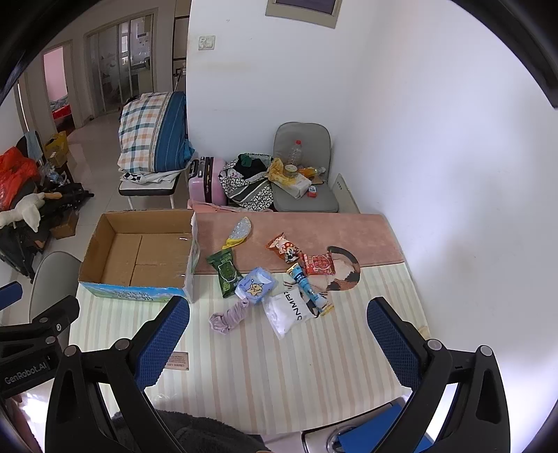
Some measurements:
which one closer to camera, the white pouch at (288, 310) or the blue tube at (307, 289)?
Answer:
The white pouch is nearer the lens.
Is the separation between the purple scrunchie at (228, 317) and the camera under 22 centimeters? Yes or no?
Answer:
No
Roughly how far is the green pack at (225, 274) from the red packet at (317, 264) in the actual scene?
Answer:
They're about 26.6 centimeters apart.
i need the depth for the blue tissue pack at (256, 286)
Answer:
Roughly 54.8 centimeters from the viewpoint.
